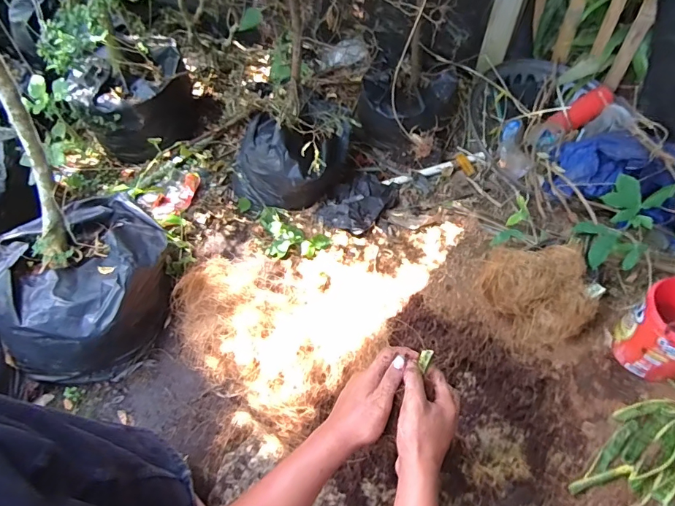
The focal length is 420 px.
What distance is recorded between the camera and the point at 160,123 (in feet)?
3.727

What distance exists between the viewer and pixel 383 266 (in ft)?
3.242

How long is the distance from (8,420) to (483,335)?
2.449 ft

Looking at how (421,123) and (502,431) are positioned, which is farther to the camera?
(421,123)

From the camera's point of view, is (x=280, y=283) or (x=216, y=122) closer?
(x=280, y=283)

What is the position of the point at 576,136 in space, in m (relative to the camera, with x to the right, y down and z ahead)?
(0.598, -0.294, 1.099)

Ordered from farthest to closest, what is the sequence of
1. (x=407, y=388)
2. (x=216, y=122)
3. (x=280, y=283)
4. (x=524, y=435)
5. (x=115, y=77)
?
1. (x=216, y=122)
2. (x=115, y=77)
3. (x=280, y=283)
4. (x=524, y=435)
5. (x=407, y=388)

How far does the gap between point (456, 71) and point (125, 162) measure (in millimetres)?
934

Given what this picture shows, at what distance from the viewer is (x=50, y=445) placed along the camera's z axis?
1.206ft

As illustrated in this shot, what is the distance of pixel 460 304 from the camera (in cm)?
91.5

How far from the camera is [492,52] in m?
1.221

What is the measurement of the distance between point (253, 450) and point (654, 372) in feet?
2.444

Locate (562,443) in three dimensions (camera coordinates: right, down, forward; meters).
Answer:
(0.394, 0.335, 0.763)

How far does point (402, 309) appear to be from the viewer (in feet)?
2.961

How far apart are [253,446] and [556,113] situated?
41.44 inches

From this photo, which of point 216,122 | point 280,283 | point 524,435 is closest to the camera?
point 524,435

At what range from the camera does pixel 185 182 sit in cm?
111.2

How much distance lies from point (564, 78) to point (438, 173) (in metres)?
0.410

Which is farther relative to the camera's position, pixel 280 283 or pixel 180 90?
pixel 180 90

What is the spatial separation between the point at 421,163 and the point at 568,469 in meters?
0.741

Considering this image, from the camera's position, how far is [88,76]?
3.490 feet

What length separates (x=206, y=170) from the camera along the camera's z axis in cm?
115.0

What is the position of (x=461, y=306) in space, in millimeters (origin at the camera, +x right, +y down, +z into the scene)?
(261, 113, 911)
